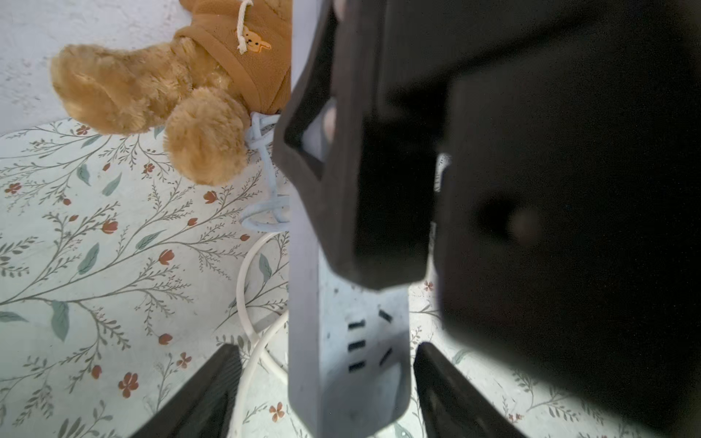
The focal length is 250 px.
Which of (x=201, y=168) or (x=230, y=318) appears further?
(x=230, y=318)

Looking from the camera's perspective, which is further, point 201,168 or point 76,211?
point 76,211

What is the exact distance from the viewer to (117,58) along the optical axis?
212 mm

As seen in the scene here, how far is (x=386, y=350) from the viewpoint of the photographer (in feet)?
0.276

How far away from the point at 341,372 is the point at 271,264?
18.2cm

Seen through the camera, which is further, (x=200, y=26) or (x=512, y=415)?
(x=200, y=26)

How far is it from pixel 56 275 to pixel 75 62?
18.7cm

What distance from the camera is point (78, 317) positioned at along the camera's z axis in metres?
0.225

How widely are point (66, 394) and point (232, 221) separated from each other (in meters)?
0.185

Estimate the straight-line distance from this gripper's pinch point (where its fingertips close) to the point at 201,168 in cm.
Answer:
17.9

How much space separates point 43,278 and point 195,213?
0.148 meters

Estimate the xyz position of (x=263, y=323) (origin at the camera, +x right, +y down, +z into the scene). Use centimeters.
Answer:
(-6.5, 9.2, 22.6)

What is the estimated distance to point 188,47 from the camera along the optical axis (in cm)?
25.3

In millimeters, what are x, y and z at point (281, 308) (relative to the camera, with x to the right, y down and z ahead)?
(-49, 81, 232)

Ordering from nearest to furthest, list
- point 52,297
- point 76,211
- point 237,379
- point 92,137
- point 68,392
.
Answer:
1. point 237,379
2. point 68,392
3. point 52,297
4. point 76,211
5. point 92,137

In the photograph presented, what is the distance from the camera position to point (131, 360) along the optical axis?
0.698 feet

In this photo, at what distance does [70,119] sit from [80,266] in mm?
202

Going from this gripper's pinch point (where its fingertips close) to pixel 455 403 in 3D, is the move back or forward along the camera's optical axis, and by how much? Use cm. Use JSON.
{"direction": "back", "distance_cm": 2.6}

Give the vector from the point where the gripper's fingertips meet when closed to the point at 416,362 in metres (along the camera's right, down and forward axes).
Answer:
(0.033, 0.004, 0.002)

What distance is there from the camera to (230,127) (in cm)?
22.9

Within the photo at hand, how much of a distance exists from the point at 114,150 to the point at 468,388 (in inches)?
15.79

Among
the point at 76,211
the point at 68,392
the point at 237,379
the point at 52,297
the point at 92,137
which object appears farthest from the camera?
the point at 92,137

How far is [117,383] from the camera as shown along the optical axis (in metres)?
0.206

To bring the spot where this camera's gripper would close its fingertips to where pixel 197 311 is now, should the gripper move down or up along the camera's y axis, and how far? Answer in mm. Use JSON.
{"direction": "down", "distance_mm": 32}

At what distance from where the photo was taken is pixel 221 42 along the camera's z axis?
25.0 cm

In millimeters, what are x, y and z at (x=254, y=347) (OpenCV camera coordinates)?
(-70, 109, 219)

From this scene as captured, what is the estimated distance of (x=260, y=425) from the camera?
197 millimetres
